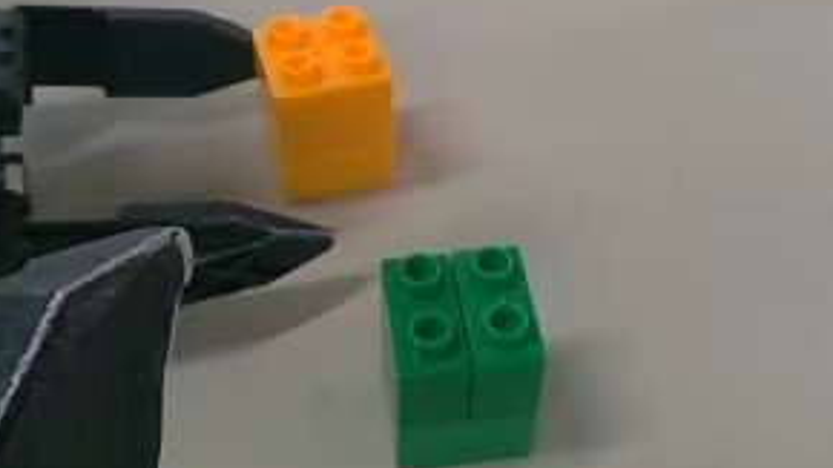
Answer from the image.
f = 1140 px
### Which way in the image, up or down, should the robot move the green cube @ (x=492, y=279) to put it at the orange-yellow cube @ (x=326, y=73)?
up

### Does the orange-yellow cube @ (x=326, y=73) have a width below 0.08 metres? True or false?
true

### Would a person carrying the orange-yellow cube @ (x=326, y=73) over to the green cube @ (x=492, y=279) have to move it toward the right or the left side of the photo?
right

